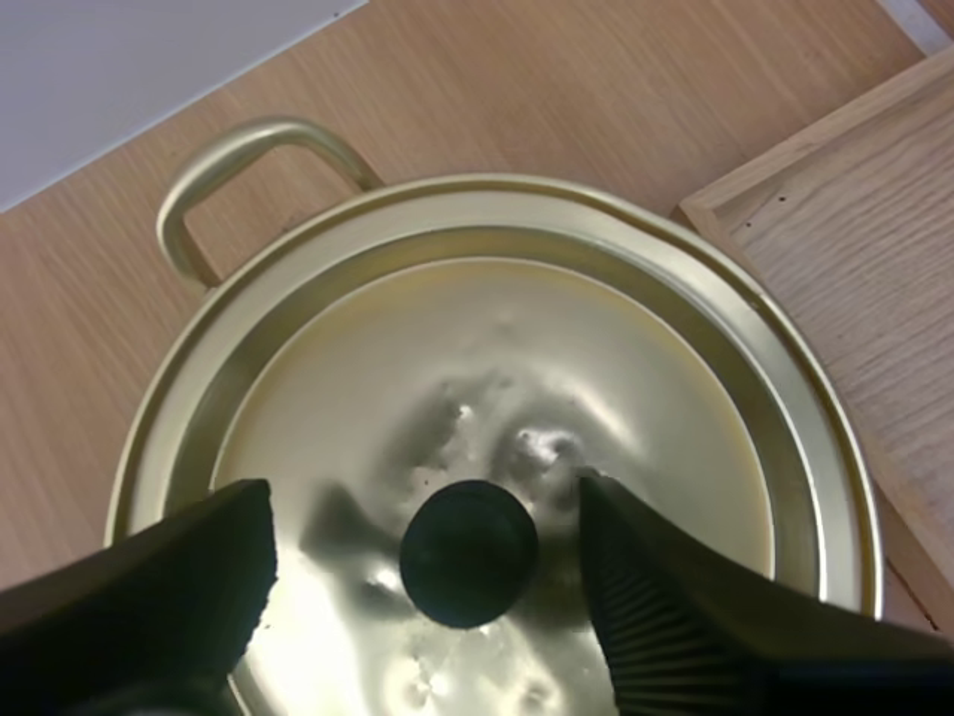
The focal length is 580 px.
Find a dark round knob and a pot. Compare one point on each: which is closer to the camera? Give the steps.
Dark round knob: at (468, 545), depth: about 10.4 cm
Pot: at (512, 331), depth: about 14.1 cm
Comparison: 10.4 < 14.1
Closer: dark round knob
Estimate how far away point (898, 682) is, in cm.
4.6
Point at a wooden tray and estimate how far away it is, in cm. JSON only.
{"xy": [839, 215], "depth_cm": 20.3}
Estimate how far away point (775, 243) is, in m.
0.203
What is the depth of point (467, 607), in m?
0.104
